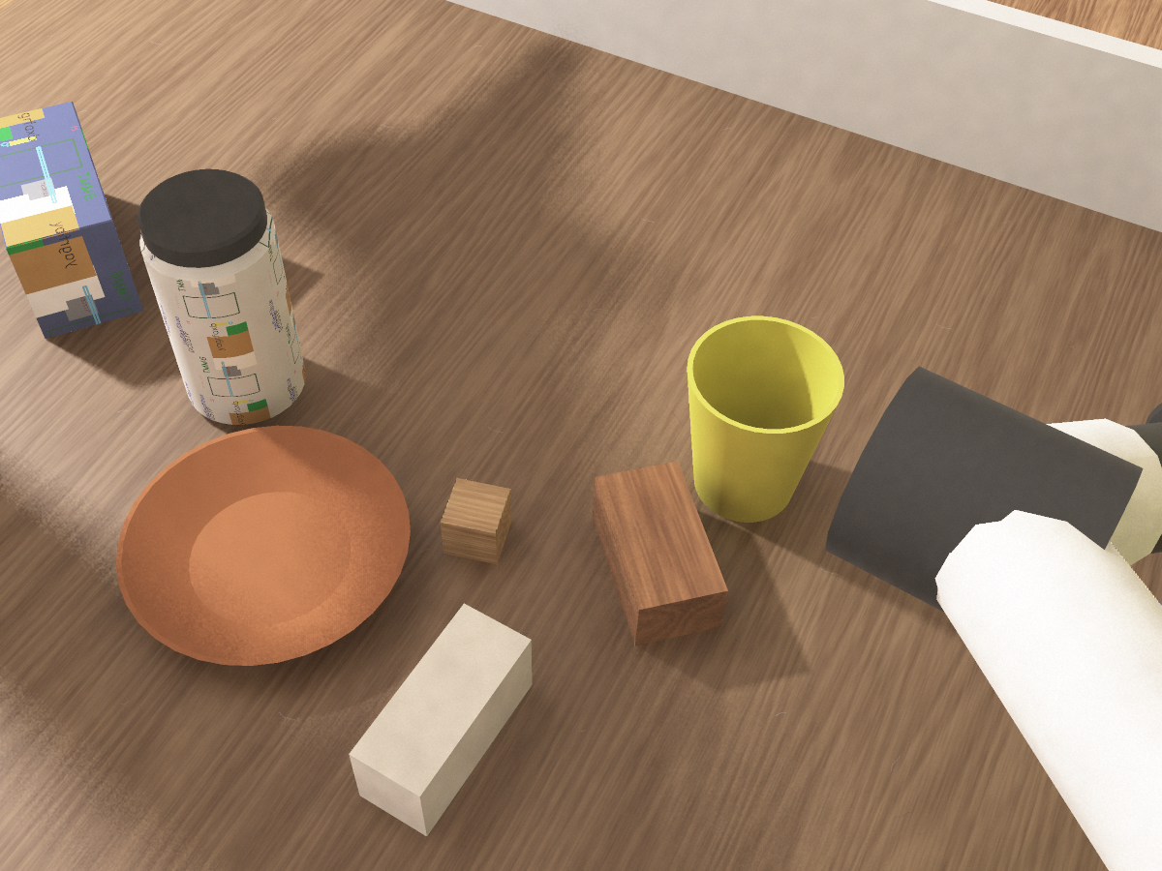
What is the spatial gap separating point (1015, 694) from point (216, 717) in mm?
423

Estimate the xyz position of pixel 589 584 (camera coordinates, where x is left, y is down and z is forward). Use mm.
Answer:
(-5, 84, 735)

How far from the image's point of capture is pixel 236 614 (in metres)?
0.713

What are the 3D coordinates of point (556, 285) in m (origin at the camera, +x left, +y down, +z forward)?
(0.017, -0.102, 0.884)

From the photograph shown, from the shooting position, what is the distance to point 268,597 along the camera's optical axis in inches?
28.33

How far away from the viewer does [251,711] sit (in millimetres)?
681

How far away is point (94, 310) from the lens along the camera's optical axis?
841 millimetres

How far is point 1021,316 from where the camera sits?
0.876 metres

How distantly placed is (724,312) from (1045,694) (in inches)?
19.43

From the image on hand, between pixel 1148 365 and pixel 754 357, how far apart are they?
289mm

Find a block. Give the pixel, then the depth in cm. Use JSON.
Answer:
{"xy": [476, 521], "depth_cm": 72.1}

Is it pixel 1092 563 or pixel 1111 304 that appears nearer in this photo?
pixel 1092 563

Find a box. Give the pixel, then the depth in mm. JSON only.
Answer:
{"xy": [60, 224], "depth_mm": 793}

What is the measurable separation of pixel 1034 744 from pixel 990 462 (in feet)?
0.315

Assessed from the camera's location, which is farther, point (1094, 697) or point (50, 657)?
point (50, 657)

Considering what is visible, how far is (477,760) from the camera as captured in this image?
0.663 m

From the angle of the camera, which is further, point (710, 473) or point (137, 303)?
point (137, 303)

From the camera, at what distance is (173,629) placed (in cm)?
69.0

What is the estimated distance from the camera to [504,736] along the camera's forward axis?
26.58 inches
